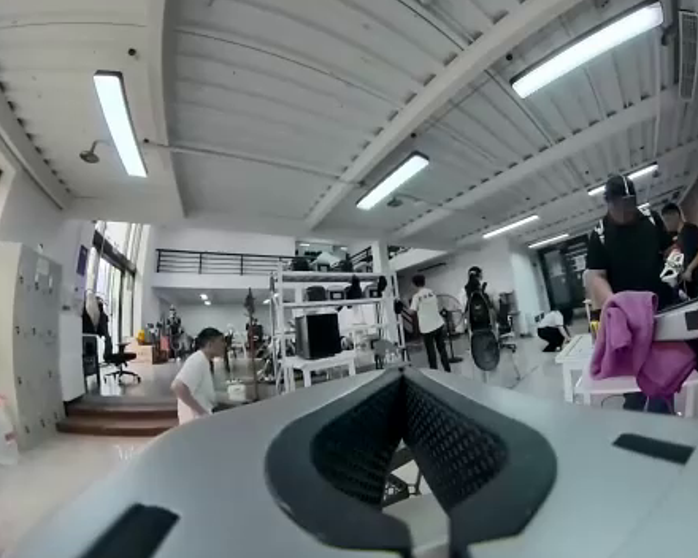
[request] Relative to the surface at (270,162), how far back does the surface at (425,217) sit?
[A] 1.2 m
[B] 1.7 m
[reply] [B]
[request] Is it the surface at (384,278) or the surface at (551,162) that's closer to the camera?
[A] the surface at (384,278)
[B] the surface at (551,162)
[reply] [B]
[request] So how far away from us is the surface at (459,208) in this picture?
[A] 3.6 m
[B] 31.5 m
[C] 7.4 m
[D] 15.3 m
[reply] [A]
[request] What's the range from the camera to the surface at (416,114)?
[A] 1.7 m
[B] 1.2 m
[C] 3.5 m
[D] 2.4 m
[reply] [A]
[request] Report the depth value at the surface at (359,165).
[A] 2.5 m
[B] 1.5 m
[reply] [A]
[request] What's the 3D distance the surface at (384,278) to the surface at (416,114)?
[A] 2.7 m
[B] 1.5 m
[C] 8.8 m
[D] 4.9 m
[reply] [A]
